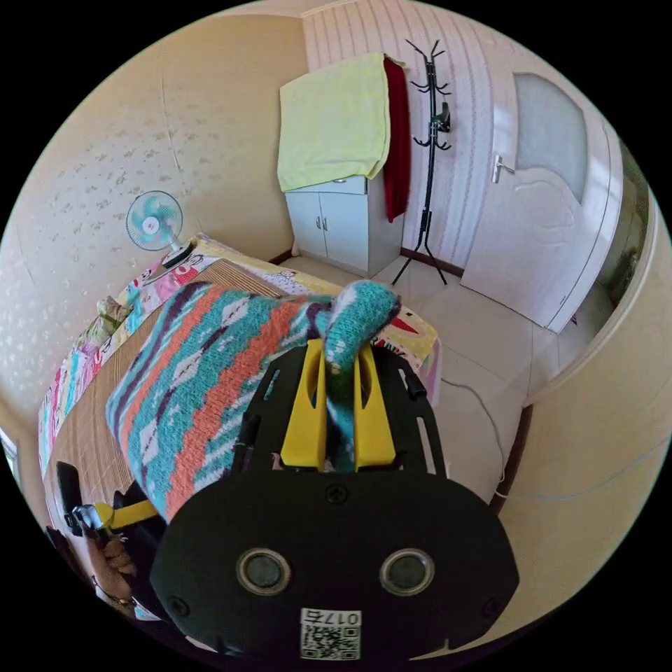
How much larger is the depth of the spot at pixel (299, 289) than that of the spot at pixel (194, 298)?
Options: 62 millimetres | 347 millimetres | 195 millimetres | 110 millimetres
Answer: 195 millimetres
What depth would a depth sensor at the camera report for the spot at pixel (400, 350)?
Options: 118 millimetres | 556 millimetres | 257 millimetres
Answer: 257 millimetres
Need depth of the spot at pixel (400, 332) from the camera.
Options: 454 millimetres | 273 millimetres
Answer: 273 millimetres
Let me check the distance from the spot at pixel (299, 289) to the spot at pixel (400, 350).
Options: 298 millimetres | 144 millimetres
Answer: 298 millimetres
